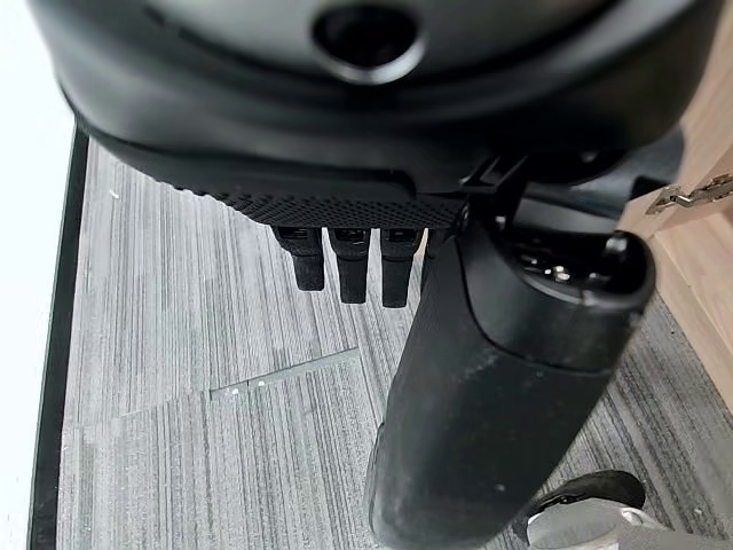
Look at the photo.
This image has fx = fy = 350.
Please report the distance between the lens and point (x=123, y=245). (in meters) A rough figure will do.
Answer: About 0.75 metres.
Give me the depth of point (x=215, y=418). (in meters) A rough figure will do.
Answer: About 0.57 metres.
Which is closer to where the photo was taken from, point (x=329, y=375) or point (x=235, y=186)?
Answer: Point (x=235, y=186).
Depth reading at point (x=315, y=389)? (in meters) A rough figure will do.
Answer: About 0.56 metres.
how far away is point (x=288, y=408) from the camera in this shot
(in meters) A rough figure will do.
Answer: About 0.56 metres.
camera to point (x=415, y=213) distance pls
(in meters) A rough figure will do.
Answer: About 0.07 metres.
